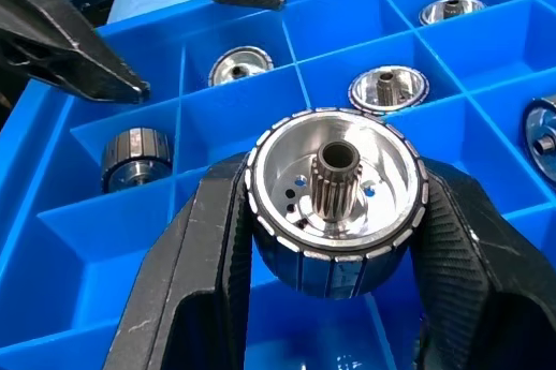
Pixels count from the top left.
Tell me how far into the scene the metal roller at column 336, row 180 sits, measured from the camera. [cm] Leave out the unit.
7.6
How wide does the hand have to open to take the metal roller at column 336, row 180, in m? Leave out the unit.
0.033
